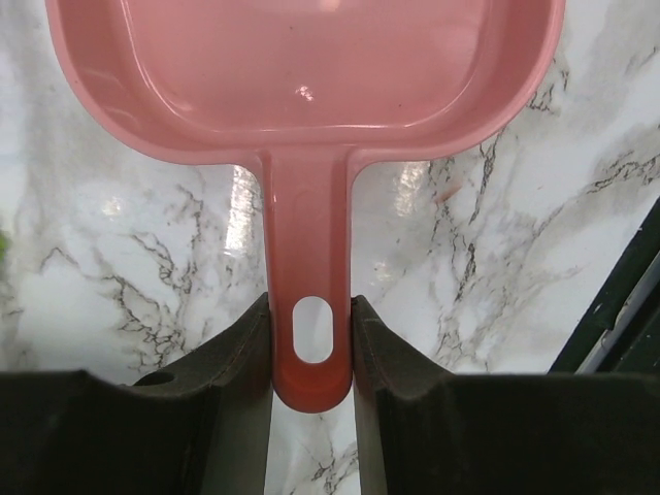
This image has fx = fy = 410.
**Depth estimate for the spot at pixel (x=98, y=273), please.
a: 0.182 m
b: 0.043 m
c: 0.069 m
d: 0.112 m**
a: 0.182 m

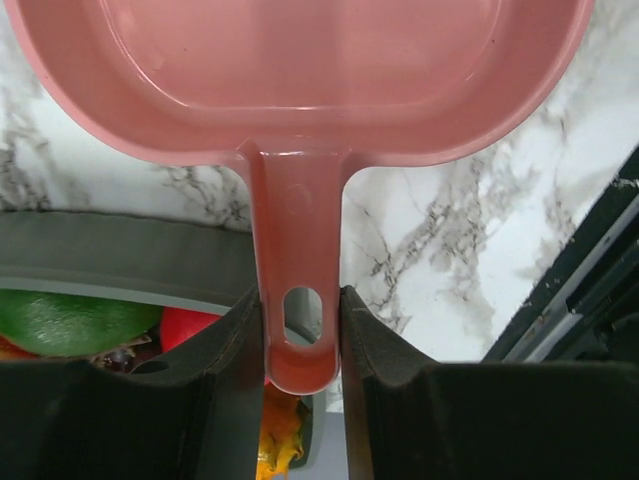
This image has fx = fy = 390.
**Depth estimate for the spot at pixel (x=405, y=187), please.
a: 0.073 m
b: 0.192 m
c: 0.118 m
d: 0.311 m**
b: 0.192 m

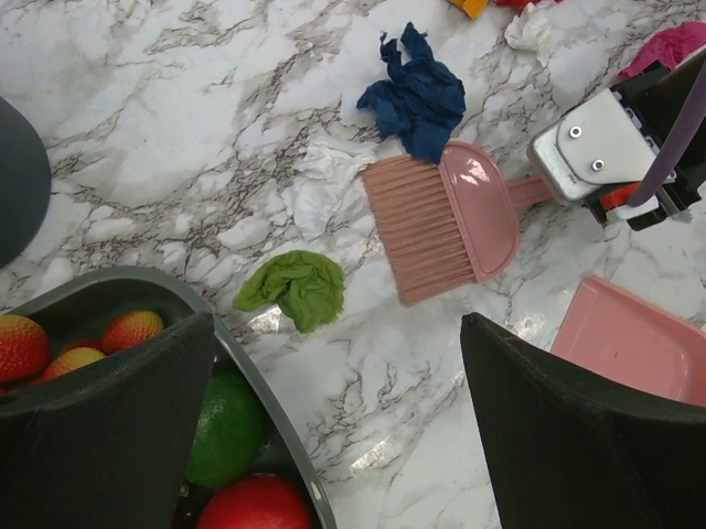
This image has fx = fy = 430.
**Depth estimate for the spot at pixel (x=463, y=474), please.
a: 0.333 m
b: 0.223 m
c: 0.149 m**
a: 0.333 m

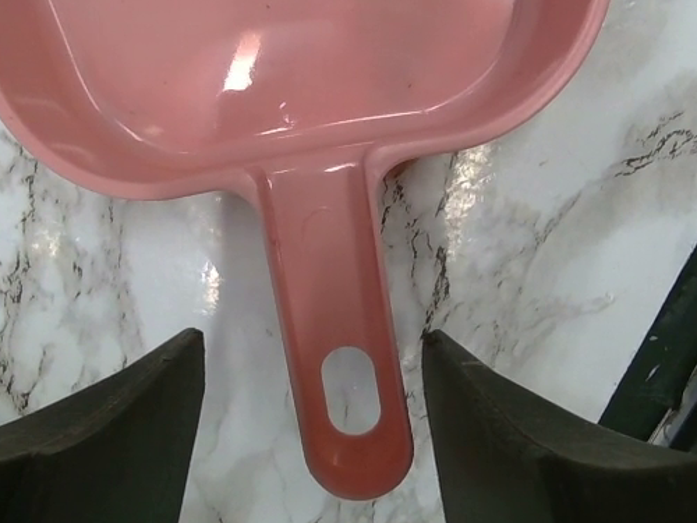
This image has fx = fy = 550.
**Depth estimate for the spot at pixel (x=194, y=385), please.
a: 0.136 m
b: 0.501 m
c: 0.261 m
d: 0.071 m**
a: 0.136 m

